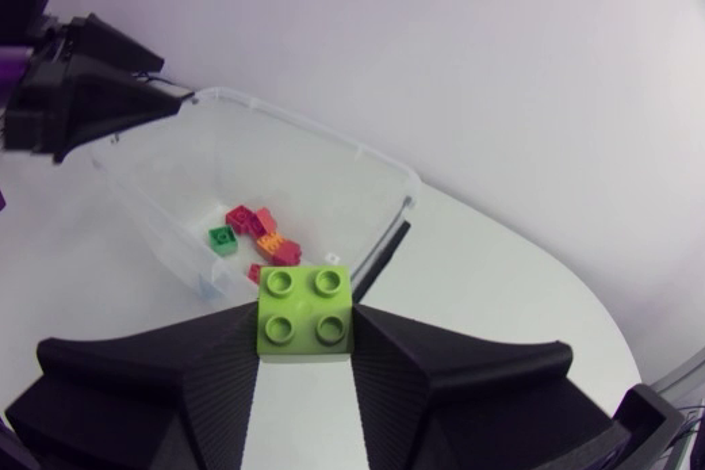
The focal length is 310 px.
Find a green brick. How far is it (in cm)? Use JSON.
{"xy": [305, 293], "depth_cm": 10.0}
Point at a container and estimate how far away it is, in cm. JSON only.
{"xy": [236, 153], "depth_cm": 38.2}
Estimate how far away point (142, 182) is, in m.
0.322
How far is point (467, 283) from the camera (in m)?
0.410
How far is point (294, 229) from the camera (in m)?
0.392
